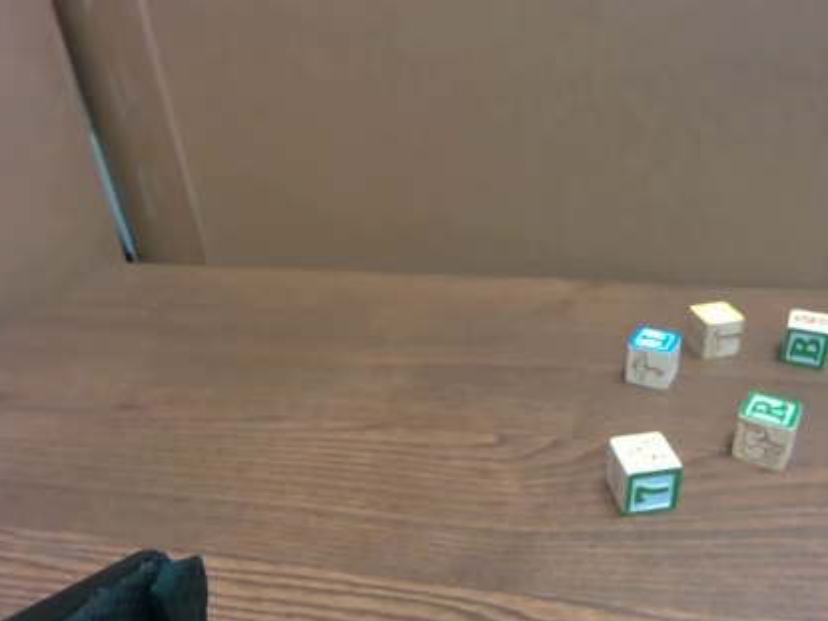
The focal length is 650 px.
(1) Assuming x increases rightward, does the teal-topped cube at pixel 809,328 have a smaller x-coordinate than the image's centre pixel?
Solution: no
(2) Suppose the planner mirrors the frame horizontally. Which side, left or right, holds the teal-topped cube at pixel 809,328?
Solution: left
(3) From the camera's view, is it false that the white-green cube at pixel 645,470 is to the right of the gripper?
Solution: no
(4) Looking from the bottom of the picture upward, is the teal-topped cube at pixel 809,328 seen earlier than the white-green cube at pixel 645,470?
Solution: no
